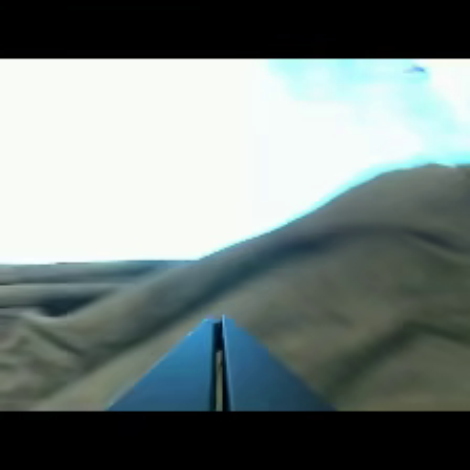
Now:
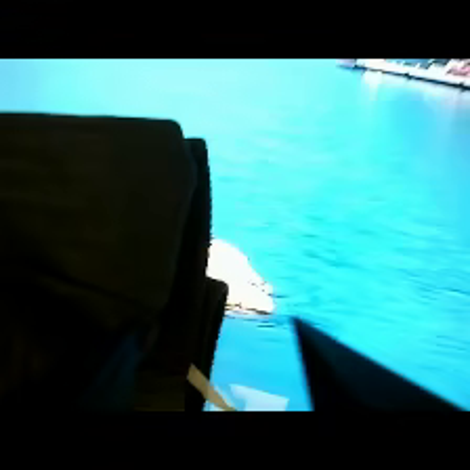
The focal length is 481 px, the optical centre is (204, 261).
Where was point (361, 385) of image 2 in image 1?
on the gripper
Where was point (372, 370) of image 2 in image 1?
on the gripper
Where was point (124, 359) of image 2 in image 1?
on the gripper
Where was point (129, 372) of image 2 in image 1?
on the gripper
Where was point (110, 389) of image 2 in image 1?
on the gripper
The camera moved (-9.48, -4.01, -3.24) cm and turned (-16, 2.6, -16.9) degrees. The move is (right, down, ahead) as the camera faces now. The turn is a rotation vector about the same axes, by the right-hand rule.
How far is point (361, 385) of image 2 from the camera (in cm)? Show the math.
Same point in image 1: it moves with the camera, so can't triangulate
Estimated depth: about 13.5 cm
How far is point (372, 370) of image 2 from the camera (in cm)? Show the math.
Same point in image 1: it moves with the camera, so can't triangulate
Estimated depth: about 14.6 cm
